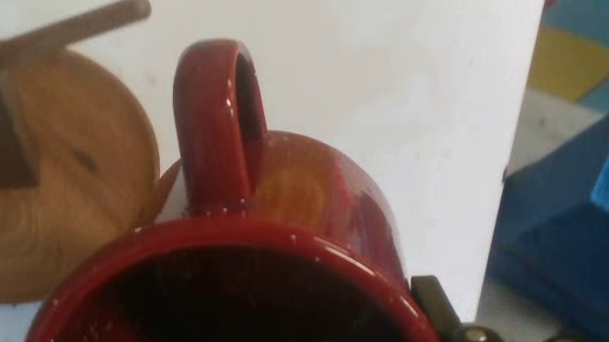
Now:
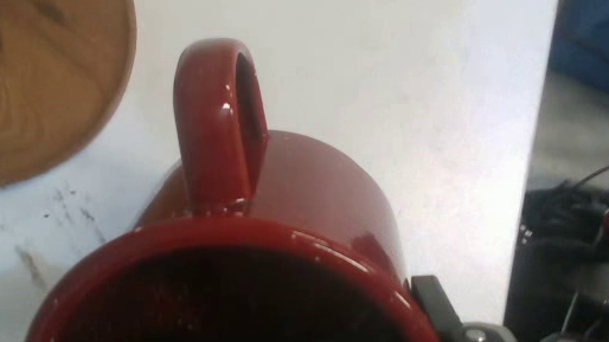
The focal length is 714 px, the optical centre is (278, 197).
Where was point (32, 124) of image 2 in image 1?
[53, 254]
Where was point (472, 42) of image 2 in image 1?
[429, 235]
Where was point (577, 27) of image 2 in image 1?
[504, 236]
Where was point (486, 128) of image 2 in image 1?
hidden
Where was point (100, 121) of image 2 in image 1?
hidden
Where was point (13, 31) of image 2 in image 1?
[52, 173]
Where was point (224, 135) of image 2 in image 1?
moved
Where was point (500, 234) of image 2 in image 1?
out of view
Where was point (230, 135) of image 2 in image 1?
moved
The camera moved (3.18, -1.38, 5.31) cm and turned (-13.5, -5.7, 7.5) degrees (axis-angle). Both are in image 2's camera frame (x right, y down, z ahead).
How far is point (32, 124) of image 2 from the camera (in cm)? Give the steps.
In image 1: (53, 254)
Lens distortion: small
With the camera's turn undone = (53, 254) rotated by (13.5, 5.7, -7.5) degrees = (126, 110)
Parallax in x = 126 - 32 = 94 px
Pixels from centre = 126 - 278 = -152 px
Depth = (focal length * move right - pixels from centre * move ahead) / parallax = (714 * 3.18 - (-152) * 5.31) / 94 = (2270.52 - (-807.12)) / 94 = 3077.64 / 94 = 32.7 cm
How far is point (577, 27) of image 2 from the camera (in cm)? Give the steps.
In image 1: (504, 236)
Lens distortion: small
With the camera's turn undone = (504, 236) rotated by (13.5, 5.7, -7.5) degrees = (583, 28)
Parallax in x = 583 - 577 = 6 px, too small to triangulate
Depth by eye: about 94.4 cm
